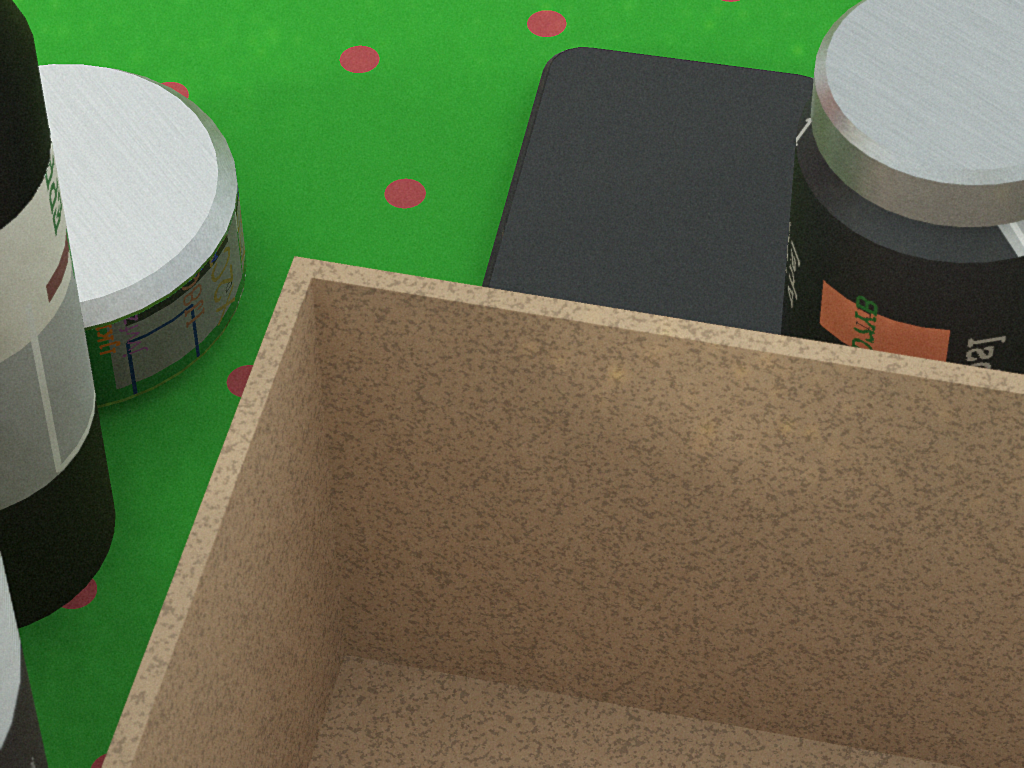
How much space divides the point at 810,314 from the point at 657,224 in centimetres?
12.7

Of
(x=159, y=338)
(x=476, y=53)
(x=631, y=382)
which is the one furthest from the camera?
(x=476, y=53)

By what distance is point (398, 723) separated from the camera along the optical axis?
0.65 m

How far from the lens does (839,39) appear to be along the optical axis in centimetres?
59.3

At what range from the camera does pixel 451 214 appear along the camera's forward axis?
2.471 feet

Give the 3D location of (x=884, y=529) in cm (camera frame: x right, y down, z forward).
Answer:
(7.0, 2.7, 59.3)

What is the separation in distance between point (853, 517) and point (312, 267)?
11.2cm

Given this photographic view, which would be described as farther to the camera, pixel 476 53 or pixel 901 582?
pixel 476 53

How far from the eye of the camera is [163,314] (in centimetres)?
69.8

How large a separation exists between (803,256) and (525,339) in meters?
0.07

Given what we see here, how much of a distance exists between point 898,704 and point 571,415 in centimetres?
9.9

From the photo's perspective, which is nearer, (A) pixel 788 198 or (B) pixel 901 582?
(B) pixel 901 582

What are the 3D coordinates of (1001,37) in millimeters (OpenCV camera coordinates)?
(92, -65, 592)

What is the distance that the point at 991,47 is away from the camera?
0.59m

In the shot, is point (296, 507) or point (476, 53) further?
point (476, 53)

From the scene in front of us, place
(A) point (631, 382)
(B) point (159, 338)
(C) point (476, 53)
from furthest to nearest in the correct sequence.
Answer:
(C) point (476, 53), (B) point (159, 338), (A) point (631, 382)

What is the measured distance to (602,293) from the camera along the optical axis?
0.72 m

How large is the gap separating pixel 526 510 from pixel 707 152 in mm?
167

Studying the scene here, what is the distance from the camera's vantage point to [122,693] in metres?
0.66

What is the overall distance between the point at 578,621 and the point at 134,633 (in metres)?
0.10

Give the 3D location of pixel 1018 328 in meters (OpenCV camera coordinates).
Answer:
(0.096, -0.011, 0.599)

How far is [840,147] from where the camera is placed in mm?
582

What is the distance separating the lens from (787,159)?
0.75 m
